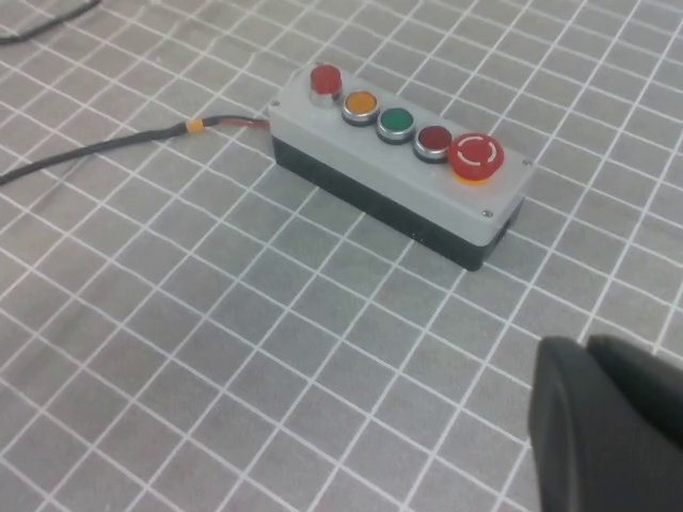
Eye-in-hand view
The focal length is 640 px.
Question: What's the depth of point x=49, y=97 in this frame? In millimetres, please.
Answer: Looks like 625 mm.

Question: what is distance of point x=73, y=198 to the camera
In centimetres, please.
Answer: Around 55.3 cm.

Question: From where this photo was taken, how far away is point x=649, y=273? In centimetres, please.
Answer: Somewhere near 49.5 cm.

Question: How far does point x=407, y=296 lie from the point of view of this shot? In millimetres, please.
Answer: Roughly 489 mm from the viewpoint.

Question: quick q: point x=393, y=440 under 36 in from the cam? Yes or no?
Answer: Yes.

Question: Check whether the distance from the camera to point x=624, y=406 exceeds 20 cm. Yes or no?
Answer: No.

